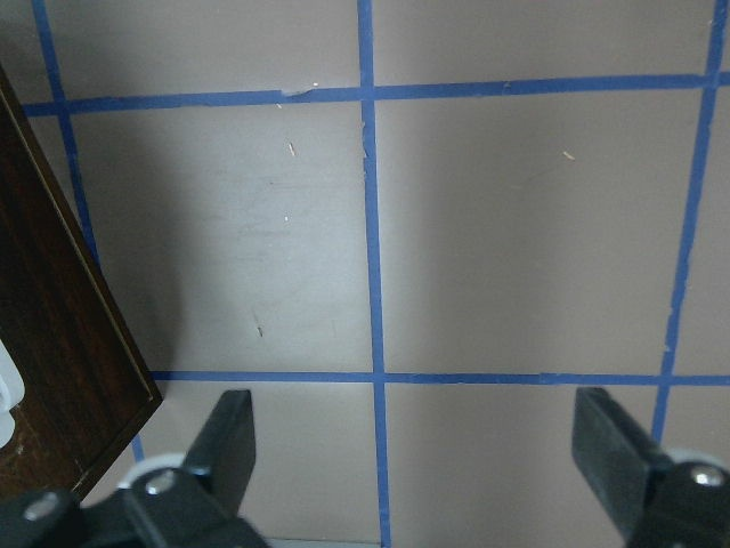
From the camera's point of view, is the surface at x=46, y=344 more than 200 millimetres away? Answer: yep
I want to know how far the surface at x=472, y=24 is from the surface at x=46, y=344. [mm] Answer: I get 370 millimetres.
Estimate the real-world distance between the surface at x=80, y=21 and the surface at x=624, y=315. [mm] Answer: Straight line: 465 millimetres.
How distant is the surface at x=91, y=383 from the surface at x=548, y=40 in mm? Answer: Estimated: 416 millimetres.
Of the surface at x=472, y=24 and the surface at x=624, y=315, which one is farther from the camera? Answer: The surface at x=624, y=315, by depth.
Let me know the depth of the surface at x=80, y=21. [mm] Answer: Close to 384 millimetres.
